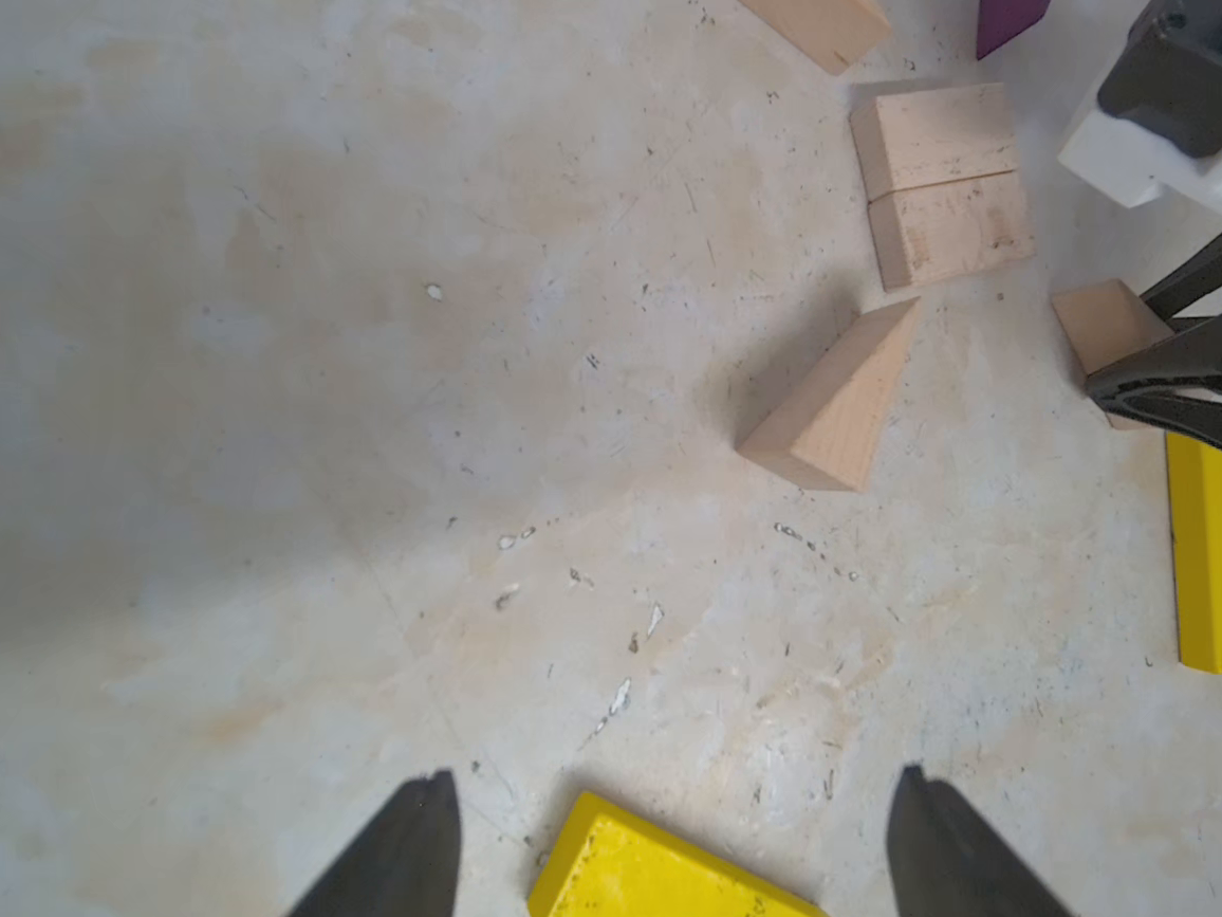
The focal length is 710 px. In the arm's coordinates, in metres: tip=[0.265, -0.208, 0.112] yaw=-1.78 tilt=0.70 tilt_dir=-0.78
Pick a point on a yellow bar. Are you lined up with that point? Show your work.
Yellow bar: at (1205, 478)
Going straight down, the gripper lands at: (494, 638)
Error right in the image ≈ 0.272 m
Error up in the image ≈ 0.035 m
Image right, in the arm's axes = (cos(yaw), sin(yaw)) = (cos(-1.78), sin(-1.78)) = (-0.208, -0.978)
Image up, in the arm's axes = (-sin(yaw), cos(yaw)) = (0.978, -0.208)
Move = error right × image right + error up × image up = 0.272 × (-0.208, -0.978) + 0.035 × (0.978, -0.208) = (-0.022, -0.273) m
Goal = tip + move = (0.265, -0.208) + (-0.022, -0.273) = (0.243, -0.481) m
Length of the move = √((-0.022)² + (-0.273)²) = 0.274 m
Lined up (within 0.02 m)? 0.274 ≥ 0.02, so no
